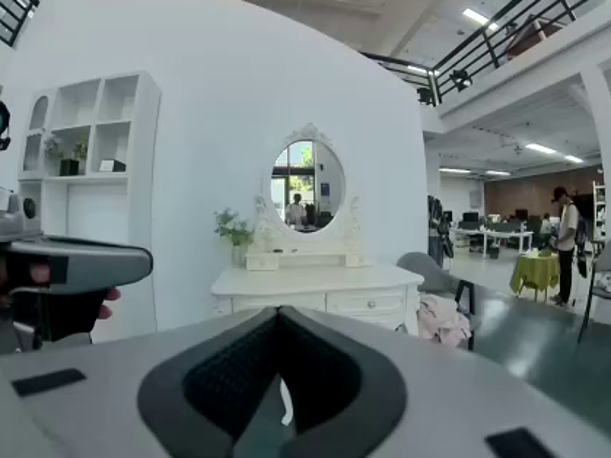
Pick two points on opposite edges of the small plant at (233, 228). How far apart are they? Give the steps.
Physical size ≈ 24.9 cm
Opposite edges: (214, 214), (250, 241)
Size in pixels = √((250 - 214)² + (241 - 214)²) = 45 px
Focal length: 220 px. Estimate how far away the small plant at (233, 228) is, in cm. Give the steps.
Depth = focal length × physical size / size in pixels = 220 × 24.9 / 45 = 121.7 cm
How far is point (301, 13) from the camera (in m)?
4.085
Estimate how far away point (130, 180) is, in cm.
105.3
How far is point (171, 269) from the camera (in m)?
1.264
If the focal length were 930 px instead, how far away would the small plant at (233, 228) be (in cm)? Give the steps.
Depth = focal length × physical size / size in pixels = 930 × 24.9 / 45 = 514.6 cm
